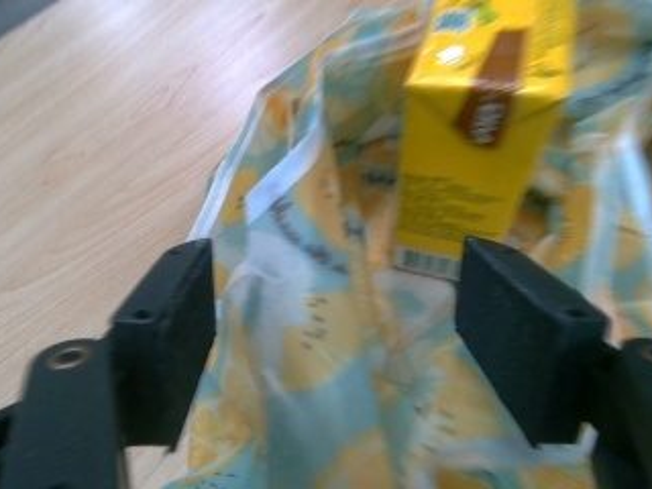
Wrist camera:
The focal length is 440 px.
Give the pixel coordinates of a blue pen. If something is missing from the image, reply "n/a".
n/a
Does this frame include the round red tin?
no
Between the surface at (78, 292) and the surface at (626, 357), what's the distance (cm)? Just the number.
23.3
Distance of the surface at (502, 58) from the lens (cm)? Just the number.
12.4
